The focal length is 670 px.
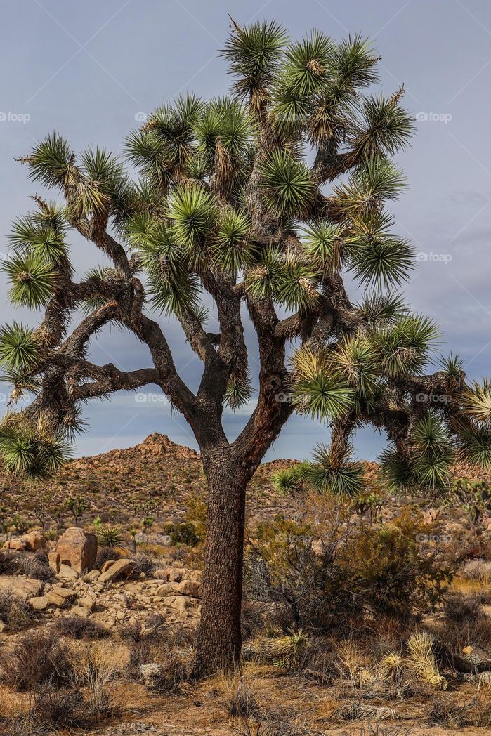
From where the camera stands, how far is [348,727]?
7.12 metres

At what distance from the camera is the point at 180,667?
9.41 m

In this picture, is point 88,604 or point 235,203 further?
point 88,604

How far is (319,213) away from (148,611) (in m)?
8.89

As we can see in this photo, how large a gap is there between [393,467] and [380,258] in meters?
3.14

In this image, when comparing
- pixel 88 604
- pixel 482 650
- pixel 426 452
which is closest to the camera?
pixel 426 452

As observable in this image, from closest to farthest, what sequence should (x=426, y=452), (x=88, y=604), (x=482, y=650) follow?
(x=426, y=452) → (x=482, y=650) → (x=88, y=604)

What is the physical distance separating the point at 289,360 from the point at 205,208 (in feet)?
7.95

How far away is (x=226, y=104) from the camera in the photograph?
450 inches

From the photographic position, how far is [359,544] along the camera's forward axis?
39.7 feet

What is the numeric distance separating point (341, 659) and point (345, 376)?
433 centimetres

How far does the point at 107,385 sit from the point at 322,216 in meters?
4.13

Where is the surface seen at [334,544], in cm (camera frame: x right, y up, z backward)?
(155, -306, -1175)

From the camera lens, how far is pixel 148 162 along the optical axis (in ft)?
38.4

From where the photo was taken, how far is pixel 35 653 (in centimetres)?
915

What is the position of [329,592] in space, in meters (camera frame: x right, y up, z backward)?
(1.42, -3.80, -11.50)

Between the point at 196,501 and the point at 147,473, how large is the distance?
103ft

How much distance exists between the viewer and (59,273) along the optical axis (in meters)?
9.61

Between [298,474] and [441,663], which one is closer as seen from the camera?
[441,663]

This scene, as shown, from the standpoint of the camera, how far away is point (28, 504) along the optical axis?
107 feet

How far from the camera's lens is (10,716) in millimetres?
7483

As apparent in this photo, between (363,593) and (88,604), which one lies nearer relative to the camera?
(363,593)

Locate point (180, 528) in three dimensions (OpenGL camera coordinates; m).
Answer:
(-2.15, -5.28, -22.24)
